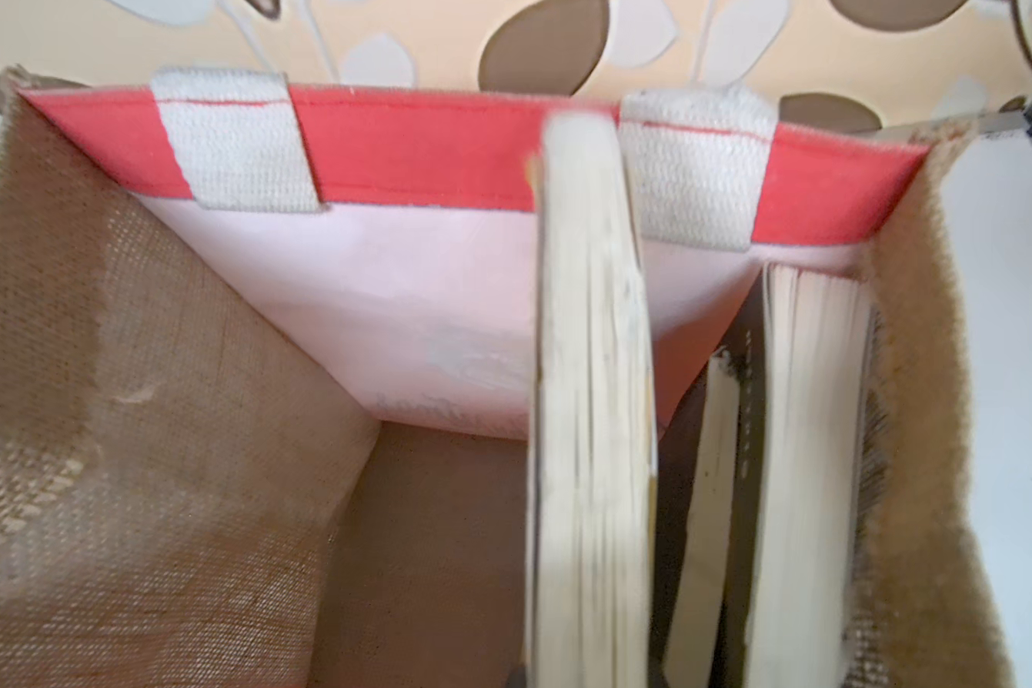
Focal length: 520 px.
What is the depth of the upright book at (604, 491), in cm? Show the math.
True size ≈ 1.8 cm
Edge pixels: (528, 491), (652, 492)
Size in pixels = sqrt((652 - 528)^2 + (492 - 491)^2) = 124 px
Depth = focal length * true size / size in pixels = 520 * 1.8 / 124 = 7.5 cm
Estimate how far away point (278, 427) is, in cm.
23.3
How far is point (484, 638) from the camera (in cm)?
29.8
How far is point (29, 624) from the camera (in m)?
0.147
